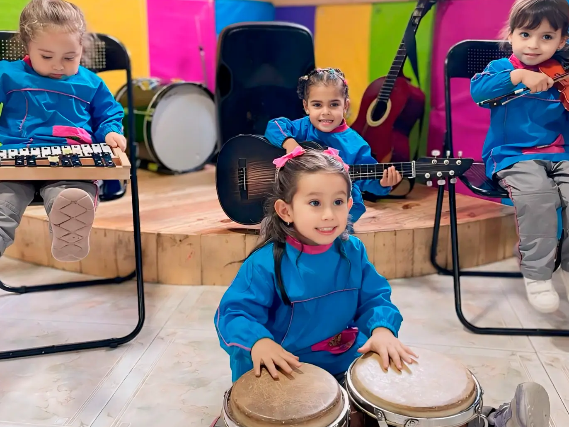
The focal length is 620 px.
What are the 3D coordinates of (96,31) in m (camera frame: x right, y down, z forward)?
(-1.06, -1.03, 3.56)

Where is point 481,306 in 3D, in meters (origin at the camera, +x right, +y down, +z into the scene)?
(0.78, 0.37, 2.39)

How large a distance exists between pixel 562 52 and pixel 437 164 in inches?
24.2

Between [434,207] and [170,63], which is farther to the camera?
[170,63]

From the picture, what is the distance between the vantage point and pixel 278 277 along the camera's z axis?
1.44 meters

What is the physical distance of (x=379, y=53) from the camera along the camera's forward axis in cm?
362

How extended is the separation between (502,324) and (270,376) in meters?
1.29

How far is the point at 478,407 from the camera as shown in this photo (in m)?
1.22

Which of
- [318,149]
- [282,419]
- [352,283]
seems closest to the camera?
[282,419]

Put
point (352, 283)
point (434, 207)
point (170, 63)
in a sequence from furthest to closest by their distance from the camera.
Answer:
point (170, 63) → point (434, 207) → point (352, 283)

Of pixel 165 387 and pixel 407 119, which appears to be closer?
pixel 165 387

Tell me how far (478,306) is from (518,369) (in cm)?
48

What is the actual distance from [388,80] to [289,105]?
587mm

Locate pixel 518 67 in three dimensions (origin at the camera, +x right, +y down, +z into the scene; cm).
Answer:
(86, -53, 222)

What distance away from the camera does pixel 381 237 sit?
2607 mm

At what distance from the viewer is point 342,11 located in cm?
385

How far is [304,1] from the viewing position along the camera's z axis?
163 inches

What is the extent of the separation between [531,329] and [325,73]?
1182mm

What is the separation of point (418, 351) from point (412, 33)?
221 cm

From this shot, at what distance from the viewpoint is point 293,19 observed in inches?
169

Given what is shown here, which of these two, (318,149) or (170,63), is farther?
(170,63)

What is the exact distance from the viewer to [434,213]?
9.66 ft

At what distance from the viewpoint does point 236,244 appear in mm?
2560
